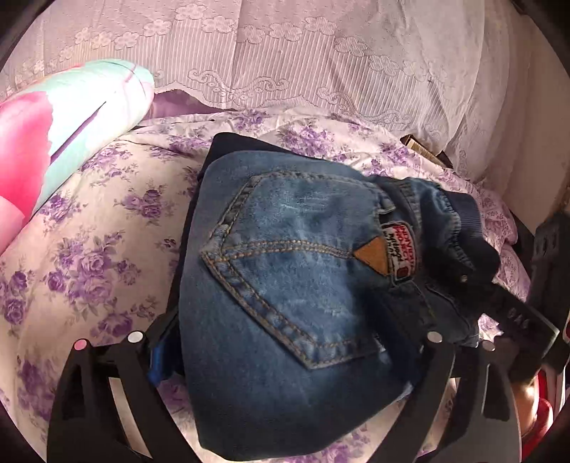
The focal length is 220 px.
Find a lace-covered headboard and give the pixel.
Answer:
(285, 64)

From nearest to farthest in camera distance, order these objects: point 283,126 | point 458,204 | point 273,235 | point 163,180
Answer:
point 273,235 → point 458,204 → point 163,180 → point 283,126

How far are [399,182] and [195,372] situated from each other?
0.517 ft

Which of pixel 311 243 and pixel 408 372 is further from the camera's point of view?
pixel 311 243

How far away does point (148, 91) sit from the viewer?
0.804ft

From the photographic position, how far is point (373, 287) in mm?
101

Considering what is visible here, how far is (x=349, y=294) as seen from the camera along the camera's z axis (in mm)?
94

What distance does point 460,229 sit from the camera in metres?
0.12

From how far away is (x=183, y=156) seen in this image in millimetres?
247

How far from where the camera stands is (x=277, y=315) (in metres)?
0.08

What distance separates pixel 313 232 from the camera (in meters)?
0.10

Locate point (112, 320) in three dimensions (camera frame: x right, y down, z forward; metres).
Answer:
(-0.105, 0.053, 0.097)

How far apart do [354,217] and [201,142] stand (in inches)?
9.52

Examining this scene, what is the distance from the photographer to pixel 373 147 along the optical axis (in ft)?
0.97

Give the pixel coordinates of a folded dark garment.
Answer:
[232, 146]

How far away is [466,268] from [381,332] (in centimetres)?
8.6

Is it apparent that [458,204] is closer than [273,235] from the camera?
No

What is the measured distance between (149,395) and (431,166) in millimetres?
474

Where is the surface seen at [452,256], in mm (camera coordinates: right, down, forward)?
(119, 16, 120)
